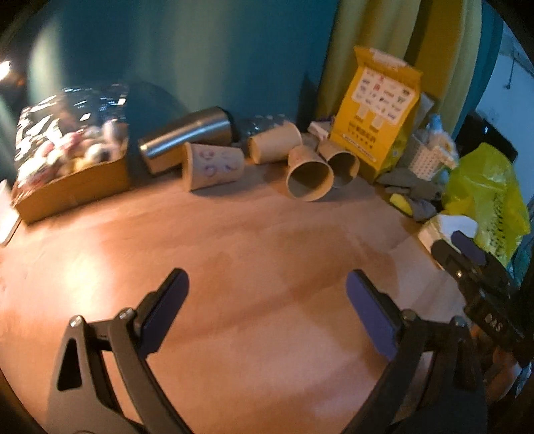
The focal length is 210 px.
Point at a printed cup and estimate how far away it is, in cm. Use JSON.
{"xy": [208, 165], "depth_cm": 26.4}
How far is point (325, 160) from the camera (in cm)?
32.4
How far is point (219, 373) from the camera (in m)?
0.154
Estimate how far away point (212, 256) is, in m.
0.239
